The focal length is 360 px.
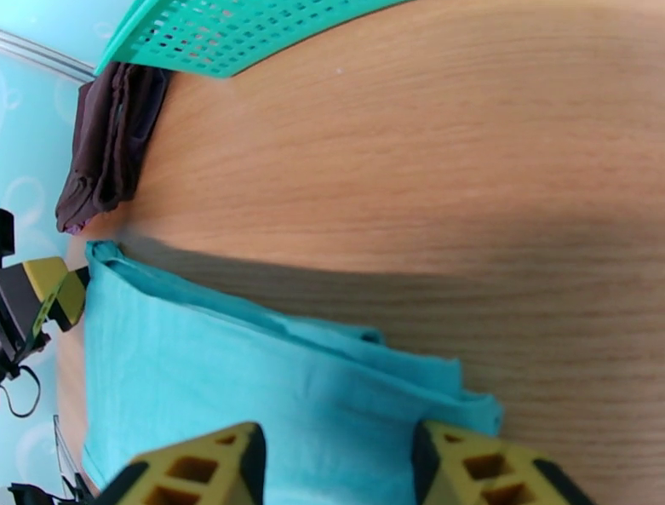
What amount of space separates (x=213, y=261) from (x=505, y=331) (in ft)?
0.54

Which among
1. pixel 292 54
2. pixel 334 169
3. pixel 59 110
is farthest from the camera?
pixel 59 110

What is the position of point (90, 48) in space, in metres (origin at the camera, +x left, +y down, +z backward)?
(0.480, -0.403, -0.478)

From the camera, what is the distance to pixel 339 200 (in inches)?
6.34

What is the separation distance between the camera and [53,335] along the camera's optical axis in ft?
1.77

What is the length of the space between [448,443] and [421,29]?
0.18 meters

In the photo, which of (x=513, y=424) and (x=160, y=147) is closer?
(x=513, y=424)

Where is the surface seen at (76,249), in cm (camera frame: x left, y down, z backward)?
(41.7, -0.8, -46.6)

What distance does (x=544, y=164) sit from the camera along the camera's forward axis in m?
0.11

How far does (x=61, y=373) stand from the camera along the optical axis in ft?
1.49

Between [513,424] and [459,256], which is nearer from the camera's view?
[513,424]

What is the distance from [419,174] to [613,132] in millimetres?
84

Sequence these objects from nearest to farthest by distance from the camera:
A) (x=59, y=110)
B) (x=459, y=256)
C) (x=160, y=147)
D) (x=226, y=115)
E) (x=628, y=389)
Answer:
(x=628, y=389) → (x=459, y=256) → (x=226, y=115) → (x=160, y=147) → (x=59, y=110)

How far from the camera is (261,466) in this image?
0.272 feet

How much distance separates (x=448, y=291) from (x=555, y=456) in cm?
7.3

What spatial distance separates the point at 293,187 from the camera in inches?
7.11

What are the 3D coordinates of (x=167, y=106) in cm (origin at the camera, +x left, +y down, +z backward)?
(17.6, -15.4, -32.6)

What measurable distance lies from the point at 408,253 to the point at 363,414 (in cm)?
6.2

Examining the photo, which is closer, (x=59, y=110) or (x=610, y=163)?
(x=610, y=163)

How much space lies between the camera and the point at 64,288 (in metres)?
0.29

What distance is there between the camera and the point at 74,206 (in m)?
0.35

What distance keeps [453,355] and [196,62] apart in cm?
24.1

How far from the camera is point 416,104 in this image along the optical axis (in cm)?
14.7
